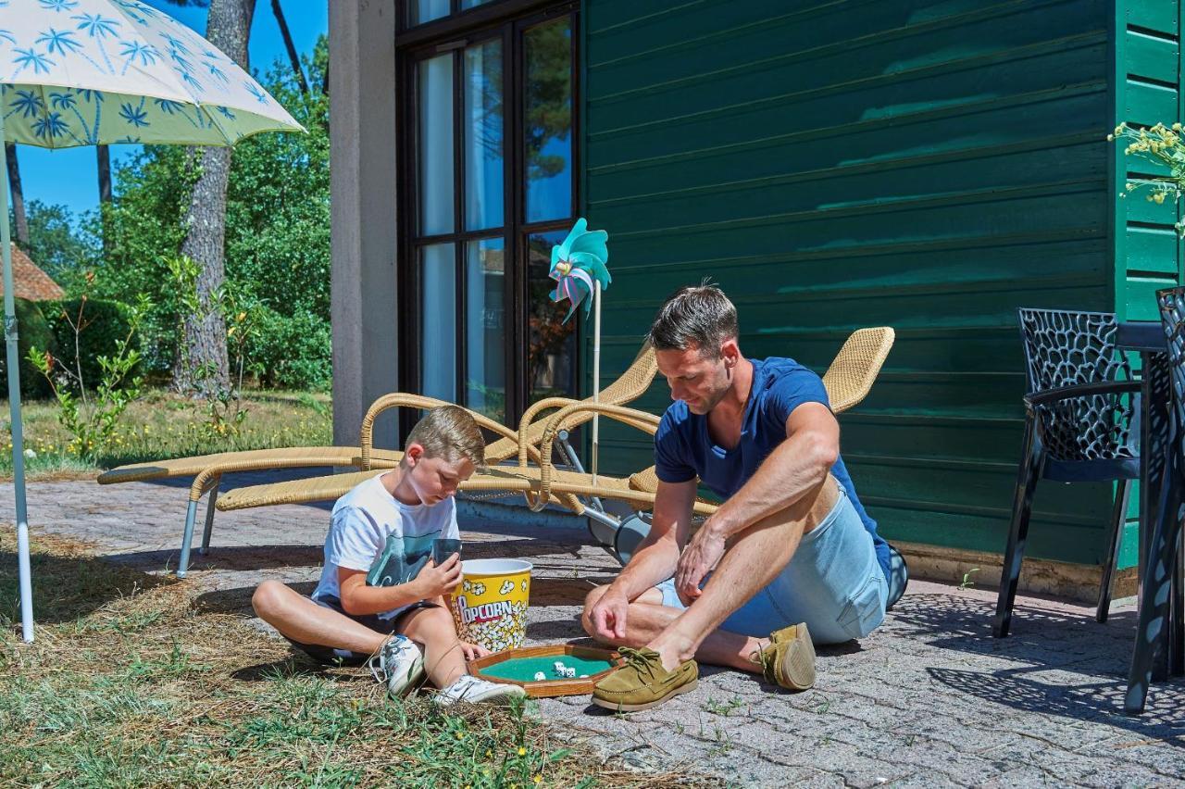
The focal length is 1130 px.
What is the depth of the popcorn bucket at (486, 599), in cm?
304.9
